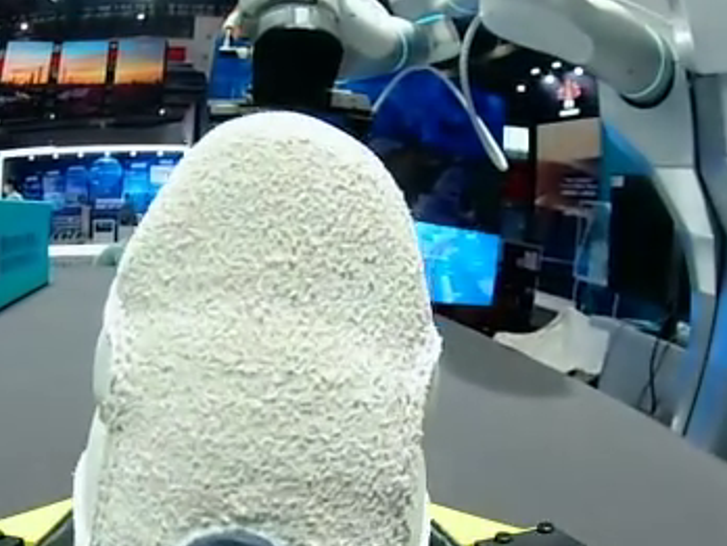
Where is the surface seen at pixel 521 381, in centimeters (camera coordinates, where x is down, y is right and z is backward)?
(9.2, 14.8, -38.1)

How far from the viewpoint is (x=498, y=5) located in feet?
1.376

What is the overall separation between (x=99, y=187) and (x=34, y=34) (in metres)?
2.456

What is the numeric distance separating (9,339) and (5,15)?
6.444 m

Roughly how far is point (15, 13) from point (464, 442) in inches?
264.02

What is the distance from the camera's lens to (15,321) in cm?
37.2

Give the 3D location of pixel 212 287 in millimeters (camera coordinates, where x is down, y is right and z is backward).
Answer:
(2, -20, -57)

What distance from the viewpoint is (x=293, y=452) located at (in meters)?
0.050

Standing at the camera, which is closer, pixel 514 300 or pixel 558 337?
pixel 558 337

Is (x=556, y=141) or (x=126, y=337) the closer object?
(x=126, y=337)

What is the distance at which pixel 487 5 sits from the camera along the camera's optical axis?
17.01 inches

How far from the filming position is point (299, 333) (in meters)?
0.056

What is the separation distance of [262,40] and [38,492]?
0.317m

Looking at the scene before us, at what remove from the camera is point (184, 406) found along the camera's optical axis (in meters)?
0.051

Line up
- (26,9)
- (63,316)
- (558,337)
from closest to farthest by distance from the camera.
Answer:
(63,316) < (558,337) < (26,9)

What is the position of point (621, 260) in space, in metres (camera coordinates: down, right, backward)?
(-0.076, 0.834, -1.249)

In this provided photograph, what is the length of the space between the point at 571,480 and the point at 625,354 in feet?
3.369

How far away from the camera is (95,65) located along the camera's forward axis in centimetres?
446.8

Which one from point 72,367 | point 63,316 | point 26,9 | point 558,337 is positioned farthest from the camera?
point 26,9

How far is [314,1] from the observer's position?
34.2 centimetres

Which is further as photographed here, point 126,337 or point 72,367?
point 72,367

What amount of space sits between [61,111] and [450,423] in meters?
5.907

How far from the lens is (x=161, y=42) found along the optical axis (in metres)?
4.818
